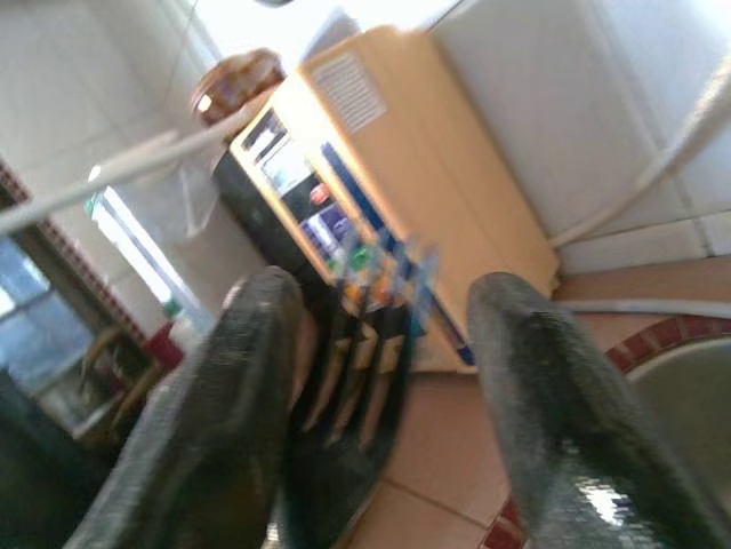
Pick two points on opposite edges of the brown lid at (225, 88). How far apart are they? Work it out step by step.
Actual size ≈ 11.1 cm
Edge pixels: (193, 111), (277, 53)
Size in pixels = √((277 − 193)² + (111 − 53)²) = 102 px
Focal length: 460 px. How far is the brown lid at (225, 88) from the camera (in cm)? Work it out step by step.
Distance = focal length × actual size ÷ size in pixels = 460 × 11.1 ÷ 102 = 50.1 cm
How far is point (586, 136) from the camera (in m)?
0.37
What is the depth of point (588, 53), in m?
0.34
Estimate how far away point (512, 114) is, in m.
0.41
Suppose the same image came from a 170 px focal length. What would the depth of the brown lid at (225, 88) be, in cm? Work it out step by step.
Distance = focal length × actual size ÷ size in pixels = 170 × 11.1 ÷ 102 = 18.5 cm
